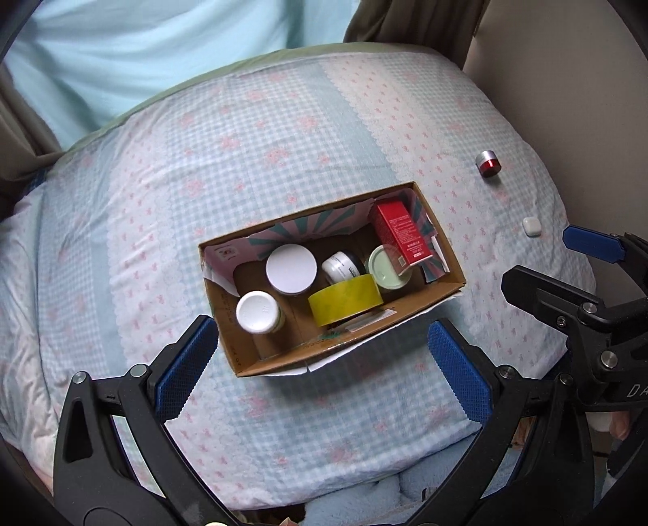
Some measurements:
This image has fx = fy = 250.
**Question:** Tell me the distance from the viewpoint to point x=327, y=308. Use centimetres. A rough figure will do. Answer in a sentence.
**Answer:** The estimated depth of point x=327, y=308 from the camera is 30 centimetres.

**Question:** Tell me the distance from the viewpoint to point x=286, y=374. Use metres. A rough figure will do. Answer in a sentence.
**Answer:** In this image, the depth of point x=286, y=374 is roughly 0.26 metres.

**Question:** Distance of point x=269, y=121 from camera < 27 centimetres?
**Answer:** Nope.

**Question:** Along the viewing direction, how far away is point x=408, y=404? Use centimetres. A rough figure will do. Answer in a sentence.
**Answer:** The distance from the camera to point x=408, y=404 is 33 centimetres.

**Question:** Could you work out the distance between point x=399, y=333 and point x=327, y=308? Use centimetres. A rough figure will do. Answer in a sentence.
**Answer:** As the crow flies, point x=399, y=333 to point x=327, y=308 is 15 centimetres.

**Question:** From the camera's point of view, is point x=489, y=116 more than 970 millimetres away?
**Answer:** Nope.

